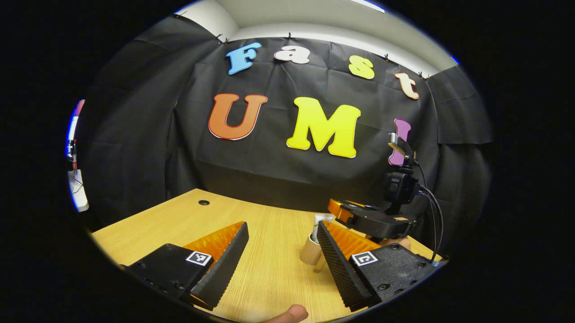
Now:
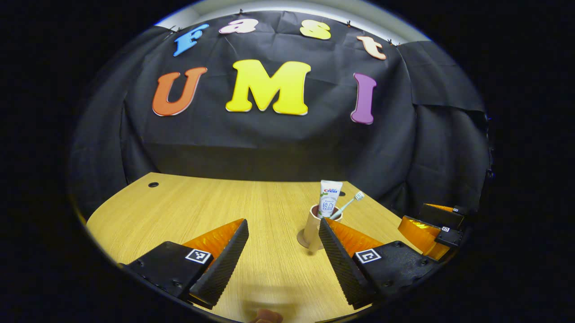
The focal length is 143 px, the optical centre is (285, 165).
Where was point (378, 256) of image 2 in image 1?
on the gripper
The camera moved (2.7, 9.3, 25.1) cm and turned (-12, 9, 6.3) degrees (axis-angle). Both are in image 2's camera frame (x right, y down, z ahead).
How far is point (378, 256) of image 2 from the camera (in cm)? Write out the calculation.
Match in image 1: it moves with the camera, so can't triangulate
Depth by eye ≈ 5.2 cm
